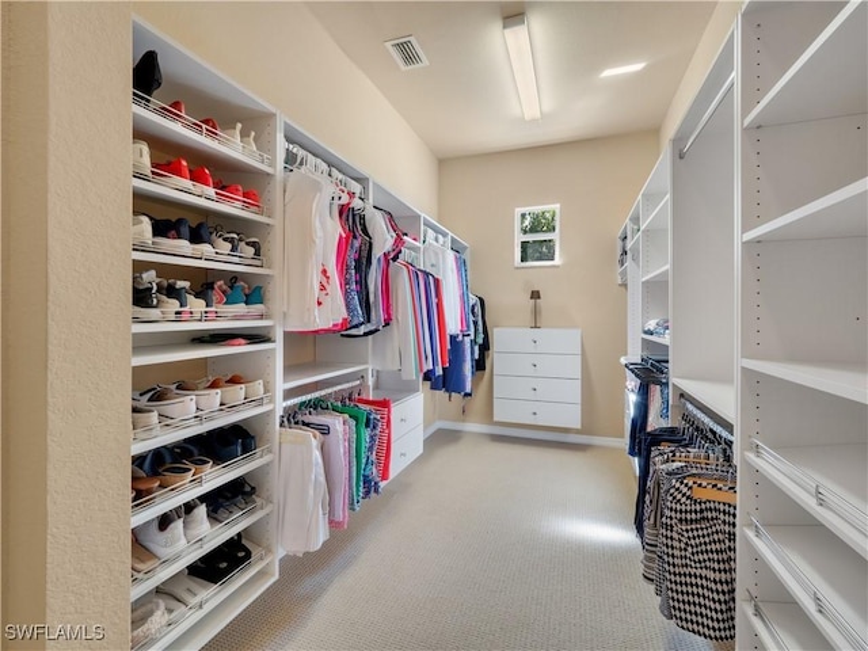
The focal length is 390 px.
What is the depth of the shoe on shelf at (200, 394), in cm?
138.3
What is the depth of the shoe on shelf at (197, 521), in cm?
137.0
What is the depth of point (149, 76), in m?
1.219
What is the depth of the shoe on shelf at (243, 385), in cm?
160.1
